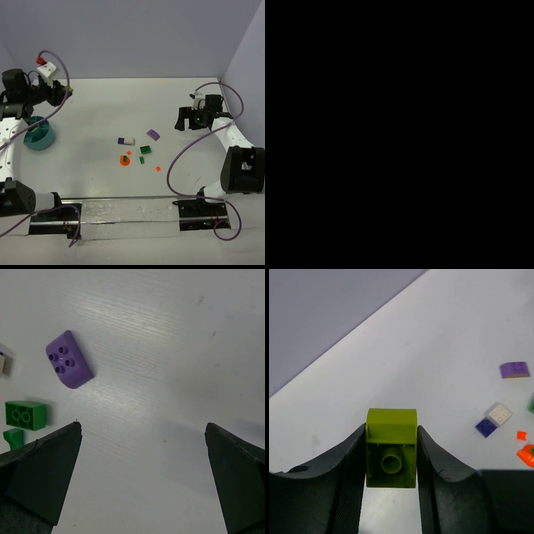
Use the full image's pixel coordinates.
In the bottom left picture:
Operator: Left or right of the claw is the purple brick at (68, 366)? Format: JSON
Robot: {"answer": "left"}
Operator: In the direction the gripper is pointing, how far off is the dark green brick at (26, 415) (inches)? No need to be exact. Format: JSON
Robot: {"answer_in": 3}
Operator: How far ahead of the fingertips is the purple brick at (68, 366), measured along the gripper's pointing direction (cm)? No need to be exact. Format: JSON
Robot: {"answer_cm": 10}
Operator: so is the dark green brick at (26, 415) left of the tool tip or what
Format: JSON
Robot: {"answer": true}
